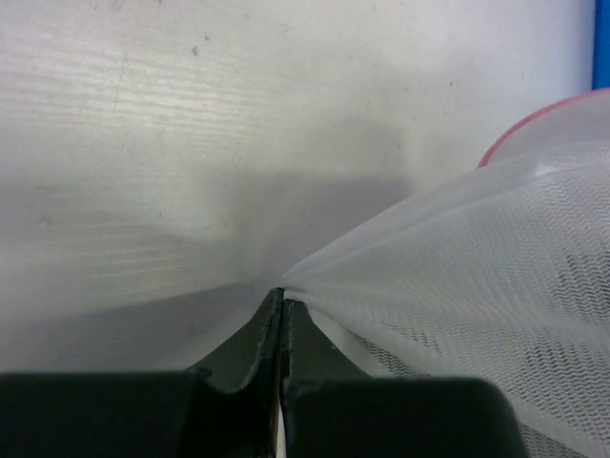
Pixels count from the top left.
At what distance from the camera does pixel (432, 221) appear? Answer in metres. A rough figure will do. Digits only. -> 0.13
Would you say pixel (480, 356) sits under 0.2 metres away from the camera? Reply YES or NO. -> YES
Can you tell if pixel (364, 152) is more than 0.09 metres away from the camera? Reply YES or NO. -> YES
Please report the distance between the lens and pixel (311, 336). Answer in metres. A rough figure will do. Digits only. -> 0.09
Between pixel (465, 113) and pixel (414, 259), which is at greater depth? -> pixel (465, 113)
